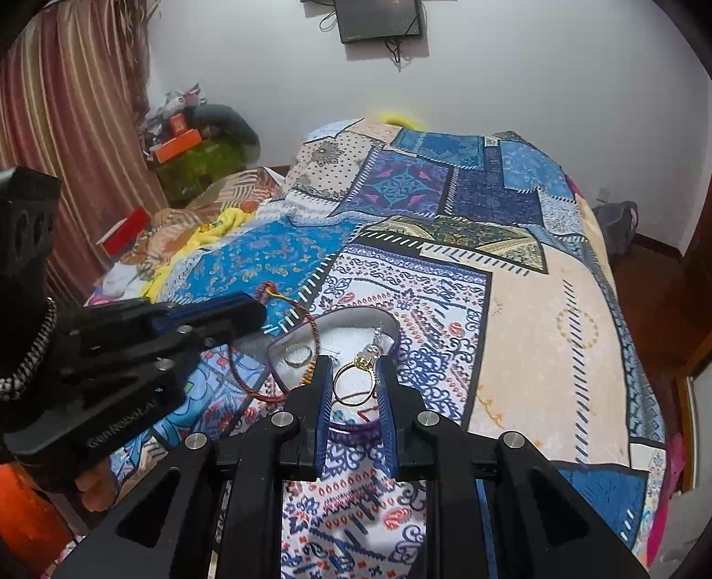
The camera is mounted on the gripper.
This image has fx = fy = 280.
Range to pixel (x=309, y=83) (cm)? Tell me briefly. Seen from the camera, pixel (x=309, y=83) lies at a depth of 123.6 cm.
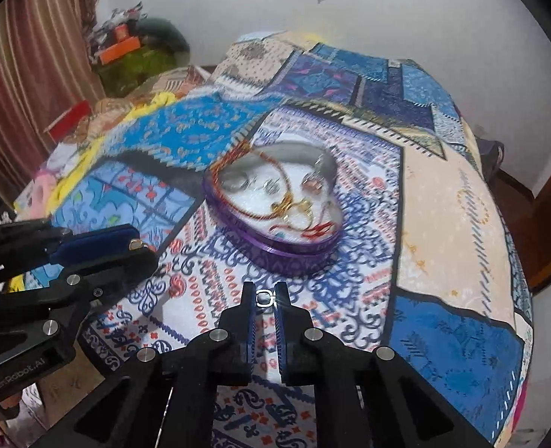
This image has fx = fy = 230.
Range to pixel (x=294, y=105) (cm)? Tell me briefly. Seen from the camera, pixel (x=294, y=105) lies at a depth of 28.1 cm.
